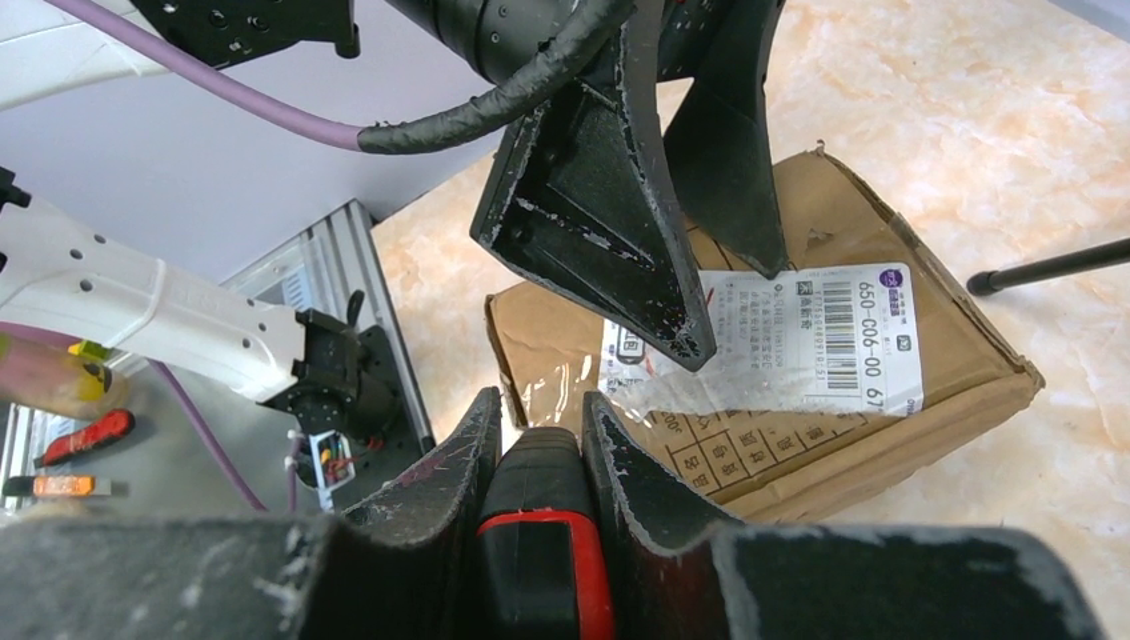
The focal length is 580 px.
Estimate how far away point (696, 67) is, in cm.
23.4
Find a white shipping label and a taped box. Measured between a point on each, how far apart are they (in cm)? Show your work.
White shipping label: pixel (813, 327), depth ≈ 23.9 cm
Taped box: pixel (865, 372), depth ≈ 22.5 cm
Difference in the image plane ≈ 2.3 cm
Depth difference = 23.9 − 22.5 = 1.4 cm
Distance = √(difference in the image plane² + depth difference²) = √(2.3² + 1.4²) = 2.7 cm
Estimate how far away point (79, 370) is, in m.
0.702
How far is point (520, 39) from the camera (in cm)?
19.6
